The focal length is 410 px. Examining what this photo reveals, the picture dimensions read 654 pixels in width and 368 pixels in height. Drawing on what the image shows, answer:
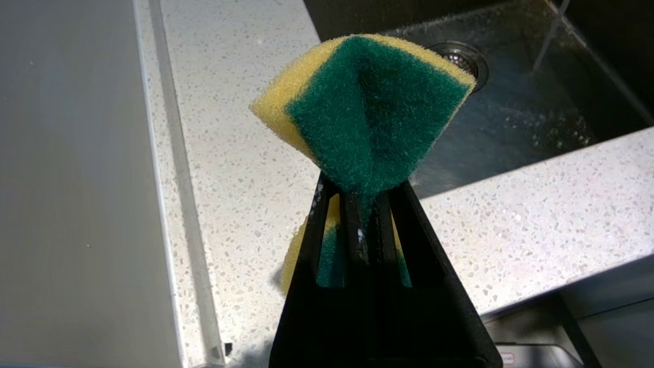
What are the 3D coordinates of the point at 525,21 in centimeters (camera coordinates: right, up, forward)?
(35.4, 28.9, 71.8)

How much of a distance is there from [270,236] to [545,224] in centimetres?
21.7

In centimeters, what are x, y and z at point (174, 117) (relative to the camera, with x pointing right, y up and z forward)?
(-13.6, 5.9, 35.9)

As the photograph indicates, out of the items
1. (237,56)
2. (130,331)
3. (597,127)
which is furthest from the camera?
(597,127)

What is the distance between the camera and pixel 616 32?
0.633m

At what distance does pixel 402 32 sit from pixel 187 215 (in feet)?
1.831

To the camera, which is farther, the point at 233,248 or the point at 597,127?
the point at 597,127

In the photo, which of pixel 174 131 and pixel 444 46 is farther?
pixel 444 46

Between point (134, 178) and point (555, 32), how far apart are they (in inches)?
28.69

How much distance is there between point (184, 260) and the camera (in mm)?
273

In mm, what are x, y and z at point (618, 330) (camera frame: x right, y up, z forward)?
(618, -310, 861)

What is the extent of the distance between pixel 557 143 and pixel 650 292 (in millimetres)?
409

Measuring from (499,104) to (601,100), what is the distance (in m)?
0.162

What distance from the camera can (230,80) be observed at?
40.1 centimetres

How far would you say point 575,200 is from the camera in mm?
329

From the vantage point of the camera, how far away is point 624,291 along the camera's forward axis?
81.9 centimetres

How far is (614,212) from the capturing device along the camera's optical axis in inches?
12.73

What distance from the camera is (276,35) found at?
0.426 metres

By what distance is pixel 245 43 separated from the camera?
423 mm

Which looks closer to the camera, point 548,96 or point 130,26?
point 130,26

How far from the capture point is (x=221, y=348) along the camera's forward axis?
28.8cm

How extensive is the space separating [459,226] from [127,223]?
23.6 centimetres

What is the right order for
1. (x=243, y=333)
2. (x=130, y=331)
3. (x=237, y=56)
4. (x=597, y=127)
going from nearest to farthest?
(x=130, y=331), (x=243, y=333), (x=237, y=56), (x=597, y=127)
